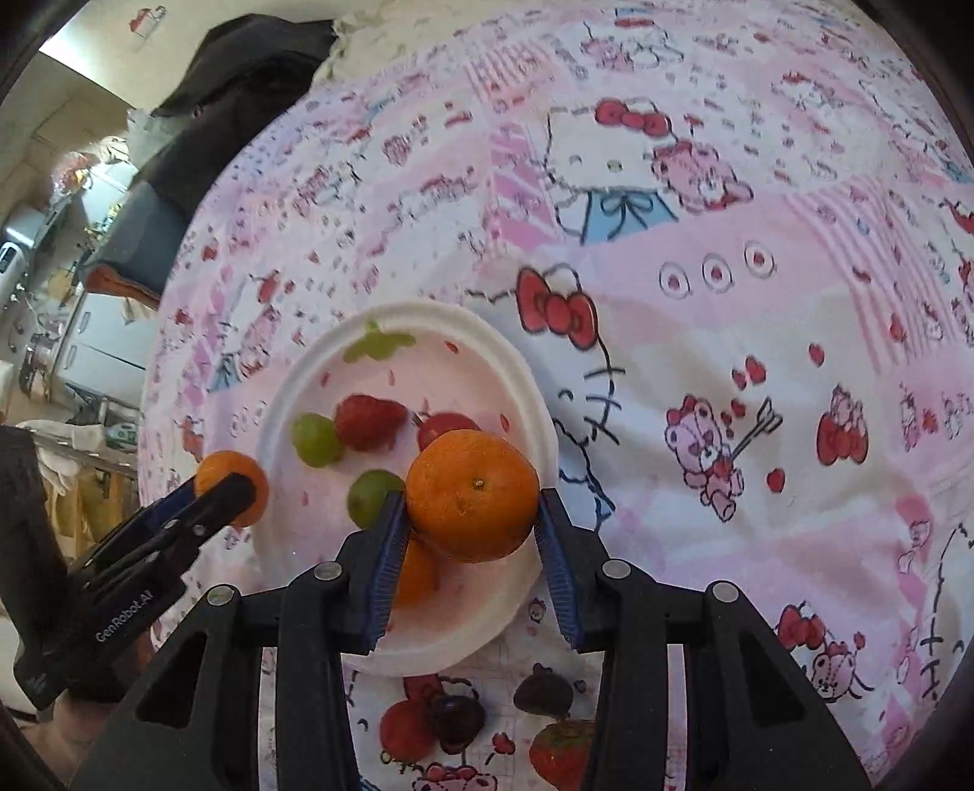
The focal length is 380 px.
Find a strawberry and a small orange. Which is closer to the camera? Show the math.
Strawberry: at (366, 424), depth ≈ 19.3 cm
Small orange: at (472, 487), depth ≈ 10.6 cm
Comparison: 10.6 < 19.3
Closer: small orange
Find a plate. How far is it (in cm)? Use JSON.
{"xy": [434, 358], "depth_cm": 19.7}
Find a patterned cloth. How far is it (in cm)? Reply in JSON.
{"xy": [705, 210], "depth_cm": 13.7}
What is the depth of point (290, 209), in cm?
32.7
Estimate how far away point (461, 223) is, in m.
0.206
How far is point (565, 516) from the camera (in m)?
0.099
